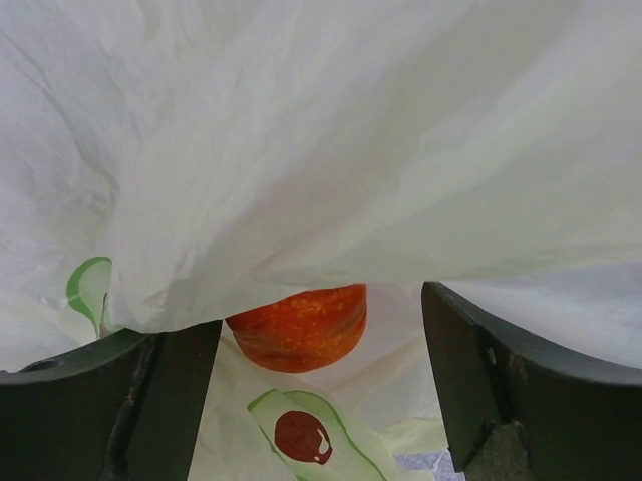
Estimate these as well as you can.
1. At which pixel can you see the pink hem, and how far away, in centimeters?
not found
2. Does the orange-red round fruit near column 302, row 325 lie closer than 2.6 cm to the tips of the claw? (yes/no)
yes
